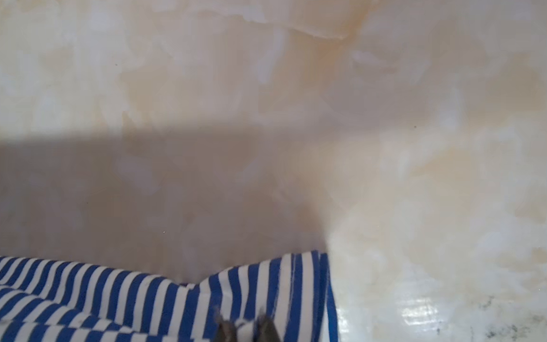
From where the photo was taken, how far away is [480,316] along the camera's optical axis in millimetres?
160

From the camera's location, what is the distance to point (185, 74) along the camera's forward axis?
15.3cm

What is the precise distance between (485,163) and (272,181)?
0.095 m

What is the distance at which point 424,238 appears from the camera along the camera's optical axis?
0.157m

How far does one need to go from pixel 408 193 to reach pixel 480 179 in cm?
3.1

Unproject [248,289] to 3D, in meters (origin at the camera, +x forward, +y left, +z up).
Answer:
(0.156, 0.013, -0.053)

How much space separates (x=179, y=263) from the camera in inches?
6.64

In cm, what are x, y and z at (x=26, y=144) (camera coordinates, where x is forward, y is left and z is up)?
(16.6, 13.8, 1.4)

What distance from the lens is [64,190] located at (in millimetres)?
168

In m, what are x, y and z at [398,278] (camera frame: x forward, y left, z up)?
(0.161, -0.059, -0.048)

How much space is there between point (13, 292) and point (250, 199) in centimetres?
13.7

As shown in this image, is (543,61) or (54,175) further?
(54,175)

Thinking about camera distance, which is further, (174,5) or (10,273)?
(10,273)

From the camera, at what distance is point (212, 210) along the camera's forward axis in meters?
0.163

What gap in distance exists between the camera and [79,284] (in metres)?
0.165

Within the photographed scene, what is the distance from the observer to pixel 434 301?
0.161 meters

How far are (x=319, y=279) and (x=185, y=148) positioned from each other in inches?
3.47

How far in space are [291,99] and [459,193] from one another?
86 millimetres

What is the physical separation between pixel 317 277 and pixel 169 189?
8.4 cm

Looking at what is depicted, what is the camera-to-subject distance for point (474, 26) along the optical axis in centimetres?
14.0
